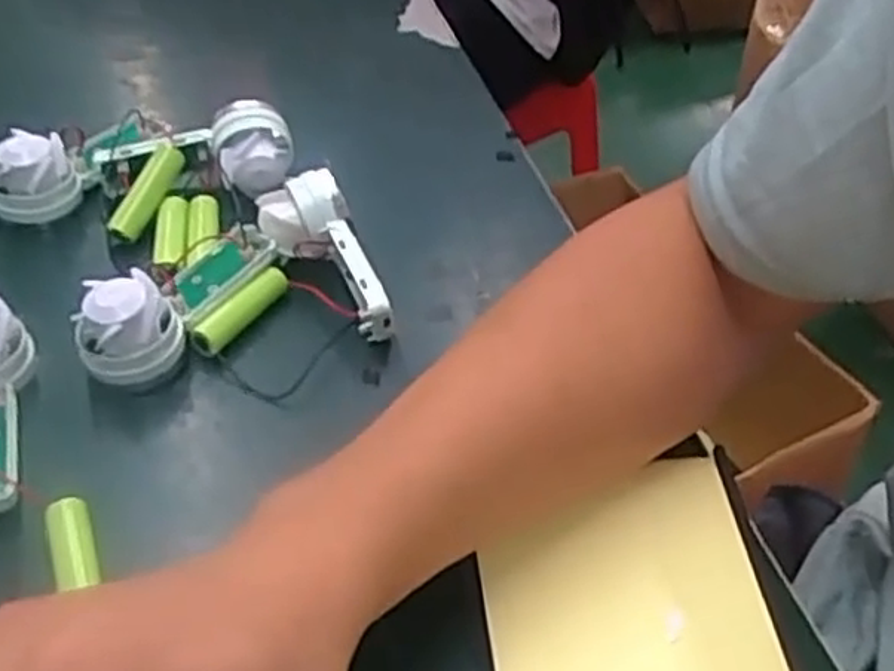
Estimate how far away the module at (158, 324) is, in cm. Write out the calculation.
Edges: (73, 329), (278, 255)
Real size ≈ 9.3 cm
Size in the image = √((278 - 73)² + (329 - 255)²) = 218 px
Focal length ≈ 960 px
Depth = focal length × real size / size in the image = 960 × 9.3 / 218 = 41.0 cm
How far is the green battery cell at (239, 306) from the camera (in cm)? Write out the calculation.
Edges: (195, 349), (284, 273)
Real size ≈ 5.1 cm
Size in the image = √((284 - 195)² + (349 - 273)²) = 117 px
Depth = focal length × real size / size in the image = 960 × 5.1 / 117 = 41.8 cm
